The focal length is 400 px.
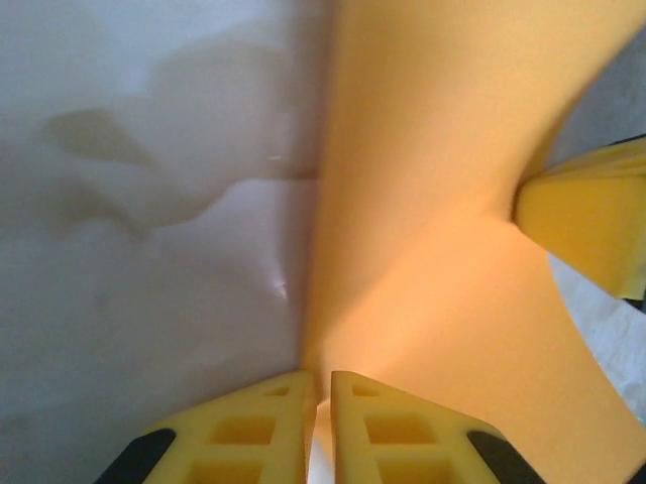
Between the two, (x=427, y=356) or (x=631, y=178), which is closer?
(x=631, y=178)

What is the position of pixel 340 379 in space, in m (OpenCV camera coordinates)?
(0.005, 0.028, 0.084)

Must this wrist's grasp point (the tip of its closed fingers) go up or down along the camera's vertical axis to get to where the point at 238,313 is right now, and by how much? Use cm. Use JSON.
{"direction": "up", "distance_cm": 2.1}

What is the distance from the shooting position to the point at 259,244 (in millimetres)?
77

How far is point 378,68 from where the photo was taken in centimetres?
8.2

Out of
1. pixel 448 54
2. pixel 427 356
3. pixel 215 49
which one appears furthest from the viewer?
pixel 427 356

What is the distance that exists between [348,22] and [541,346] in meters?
0.147

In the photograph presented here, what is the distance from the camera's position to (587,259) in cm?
10.3

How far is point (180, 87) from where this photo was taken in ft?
0.205

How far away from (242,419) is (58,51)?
64 millimetres

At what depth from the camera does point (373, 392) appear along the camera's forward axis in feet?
0.262

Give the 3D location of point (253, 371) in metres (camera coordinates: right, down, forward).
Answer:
(-0.013, 0.027, 0.084)

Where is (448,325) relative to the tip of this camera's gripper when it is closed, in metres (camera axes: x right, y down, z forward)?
(0.040, -0.010, 0.028)

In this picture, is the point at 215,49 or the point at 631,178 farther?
the point at 631,178

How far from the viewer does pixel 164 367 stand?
7.3 cm

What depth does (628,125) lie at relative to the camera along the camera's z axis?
0.510 feet

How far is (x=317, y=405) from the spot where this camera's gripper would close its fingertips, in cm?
0.5

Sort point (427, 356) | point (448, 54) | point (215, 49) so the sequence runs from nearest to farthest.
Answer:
point (215, 49), point (448, 54), point (427, 356)

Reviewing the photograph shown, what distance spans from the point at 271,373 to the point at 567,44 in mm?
127

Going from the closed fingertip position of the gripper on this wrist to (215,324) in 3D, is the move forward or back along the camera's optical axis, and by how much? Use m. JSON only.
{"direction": "back", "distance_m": 0.017}

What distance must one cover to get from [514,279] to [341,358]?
2.91 inches

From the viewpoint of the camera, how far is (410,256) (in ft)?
0.336

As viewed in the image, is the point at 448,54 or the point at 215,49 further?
the point at 448,54

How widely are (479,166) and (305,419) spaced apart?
0.080 meters

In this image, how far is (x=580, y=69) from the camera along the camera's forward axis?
126 millimetres

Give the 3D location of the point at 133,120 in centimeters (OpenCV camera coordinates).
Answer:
(-2.8, -1.9, 6.0)
